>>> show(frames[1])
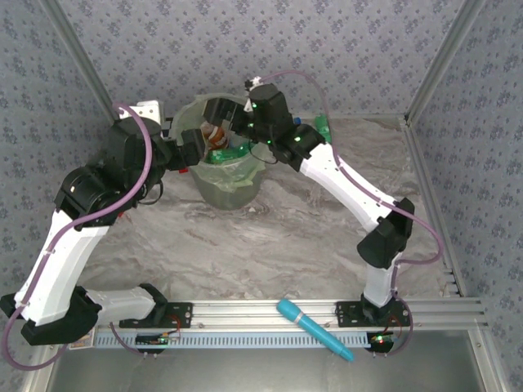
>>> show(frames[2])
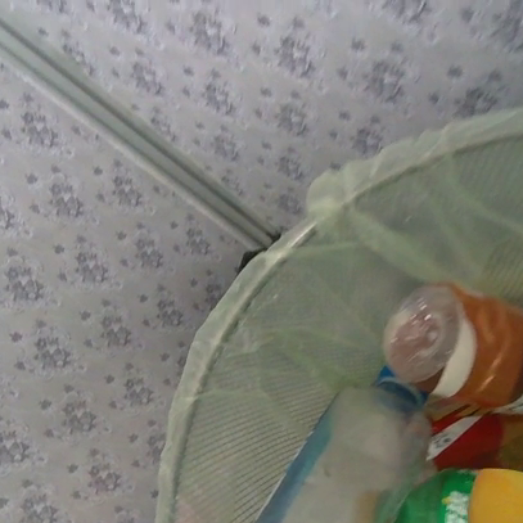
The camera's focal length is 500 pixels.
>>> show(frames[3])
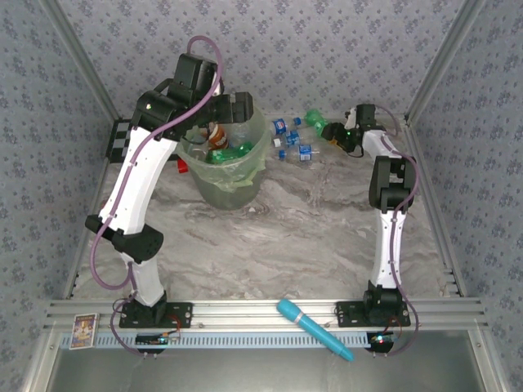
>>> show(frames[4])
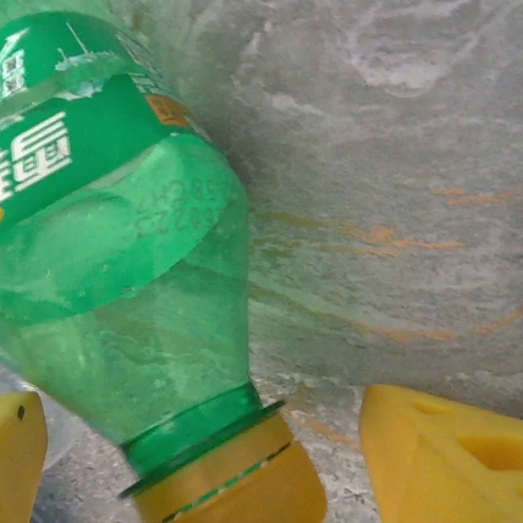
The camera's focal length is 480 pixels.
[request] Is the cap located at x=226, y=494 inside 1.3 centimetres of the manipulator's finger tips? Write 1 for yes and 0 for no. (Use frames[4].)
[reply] 0
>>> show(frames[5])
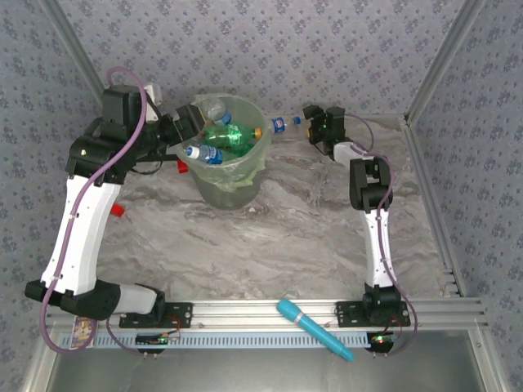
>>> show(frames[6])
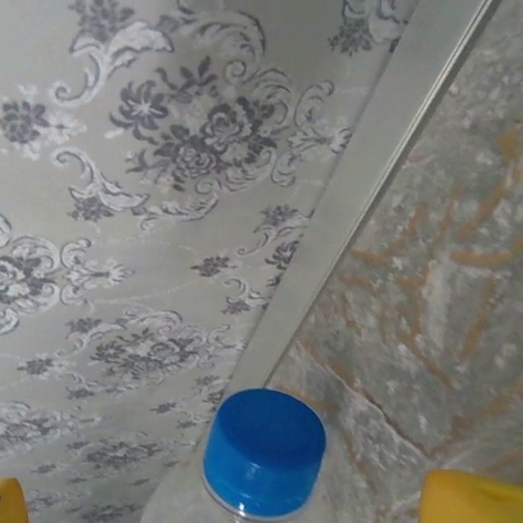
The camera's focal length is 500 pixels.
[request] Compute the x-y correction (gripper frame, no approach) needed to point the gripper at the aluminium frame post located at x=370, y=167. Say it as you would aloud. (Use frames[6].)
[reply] four centimetres right, five centimetres up
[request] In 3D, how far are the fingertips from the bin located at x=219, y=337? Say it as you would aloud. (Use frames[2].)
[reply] seventeen centimetres
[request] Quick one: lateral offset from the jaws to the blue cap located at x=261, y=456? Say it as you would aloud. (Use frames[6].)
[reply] one centimetre right
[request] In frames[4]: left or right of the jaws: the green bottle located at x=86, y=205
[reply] left
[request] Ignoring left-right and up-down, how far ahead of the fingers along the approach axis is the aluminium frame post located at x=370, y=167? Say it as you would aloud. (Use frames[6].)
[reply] seven centimetres
